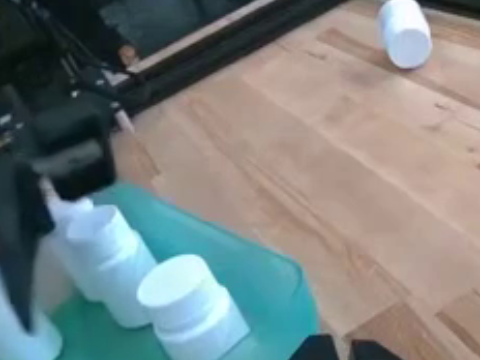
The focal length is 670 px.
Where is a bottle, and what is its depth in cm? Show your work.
Location: (199, 321)
Edge pixels: (157, 334), (225, 288)
Apparent size = sqrt((225 - 157)**2 + (334 - 288)**2) = 82 px
Actual size ~ 3.9 cm
Depth = focal length * actual size / apparent size = 670 * 3.9 / 82 = 31.9 cm
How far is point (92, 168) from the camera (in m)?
0.351
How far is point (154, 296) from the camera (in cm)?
30.1
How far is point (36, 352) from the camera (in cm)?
40.8
